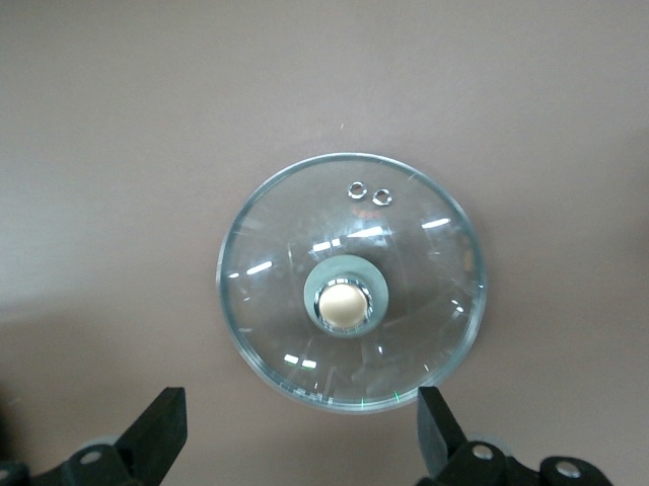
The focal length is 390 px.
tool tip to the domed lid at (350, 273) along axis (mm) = 165
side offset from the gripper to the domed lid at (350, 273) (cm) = 2.9 to the right
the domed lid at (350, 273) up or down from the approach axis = up
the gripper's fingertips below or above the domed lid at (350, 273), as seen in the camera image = below
